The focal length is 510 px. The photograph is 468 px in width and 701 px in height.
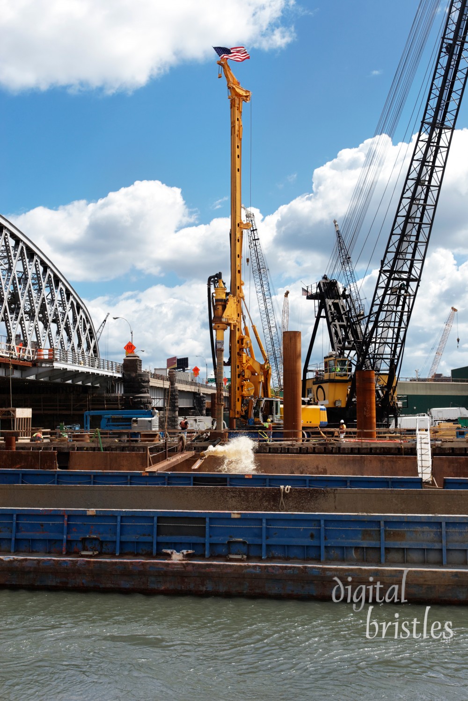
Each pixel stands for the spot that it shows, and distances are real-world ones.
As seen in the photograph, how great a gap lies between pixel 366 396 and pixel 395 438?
2.63m

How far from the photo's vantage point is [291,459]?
2011 cm

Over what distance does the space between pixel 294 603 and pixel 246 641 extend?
190 cm

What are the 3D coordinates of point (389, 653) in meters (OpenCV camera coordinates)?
(2.94, 5.76, 9.73)

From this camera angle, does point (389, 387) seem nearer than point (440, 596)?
No

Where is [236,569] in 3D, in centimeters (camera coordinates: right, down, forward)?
(6, 497, 1162)

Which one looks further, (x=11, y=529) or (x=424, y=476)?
(x=424, y=476)

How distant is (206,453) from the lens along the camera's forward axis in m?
20.6

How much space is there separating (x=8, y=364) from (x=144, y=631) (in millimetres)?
41148

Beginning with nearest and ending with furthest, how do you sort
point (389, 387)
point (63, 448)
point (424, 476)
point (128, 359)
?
point (424, 476) → point (63, 448) → point (389, 387) → point (128, 359)

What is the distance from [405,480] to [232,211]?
25.4 metres

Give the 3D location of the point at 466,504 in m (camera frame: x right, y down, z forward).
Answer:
(6.19, 4.09, 13.63)

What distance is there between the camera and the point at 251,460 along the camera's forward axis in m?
20.0

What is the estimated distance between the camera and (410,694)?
8.41 metres

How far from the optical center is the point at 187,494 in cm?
1401

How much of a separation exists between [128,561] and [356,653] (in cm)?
529

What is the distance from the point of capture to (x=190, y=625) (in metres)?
10.5

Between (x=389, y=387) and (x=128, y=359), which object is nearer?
(x=389, y=387)

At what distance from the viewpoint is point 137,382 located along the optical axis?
55.5 meters

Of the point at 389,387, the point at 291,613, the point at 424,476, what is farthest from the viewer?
the point at 389,387

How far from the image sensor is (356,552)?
1193 centimetres

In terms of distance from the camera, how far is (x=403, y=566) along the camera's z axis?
38.4ft

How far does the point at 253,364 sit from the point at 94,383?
104 ft
